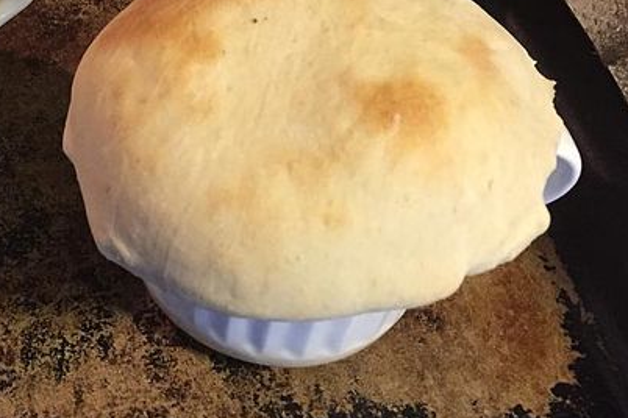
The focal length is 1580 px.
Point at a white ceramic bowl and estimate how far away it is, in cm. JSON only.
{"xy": [314, 331], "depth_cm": 49.9}
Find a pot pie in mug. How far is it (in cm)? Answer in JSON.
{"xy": [308, 136], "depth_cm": 47.1}
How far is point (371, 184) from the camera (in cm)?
46.4
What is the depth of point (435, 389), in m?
0.521
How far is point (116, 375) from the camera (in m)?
0.524
